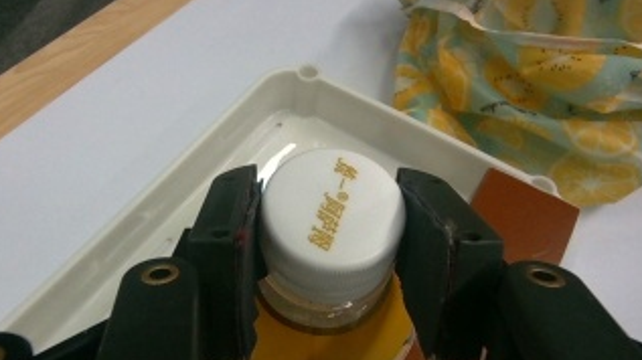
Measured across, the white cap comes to 0.029 meters.
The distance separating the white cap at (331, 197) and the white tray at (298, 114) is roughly 0.237 meters.
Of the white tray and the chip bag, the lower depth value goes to the chip bag.
